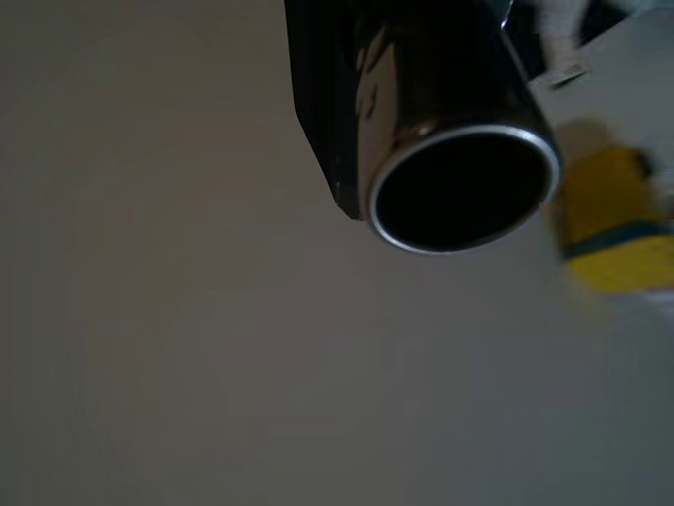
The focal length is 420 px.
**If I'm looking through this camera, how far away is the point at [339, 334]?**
441 mm

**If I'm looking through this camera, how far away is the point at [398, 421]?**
450 mm

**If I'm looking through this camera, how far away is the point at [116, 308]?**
316 mm

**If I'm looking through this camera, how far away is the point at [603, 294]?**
1021 mm

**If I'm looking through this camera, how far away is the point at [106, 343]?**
304 mm

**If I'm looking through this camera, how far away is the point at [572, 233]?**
909 mm

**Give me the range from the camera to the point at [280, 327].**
399 mm

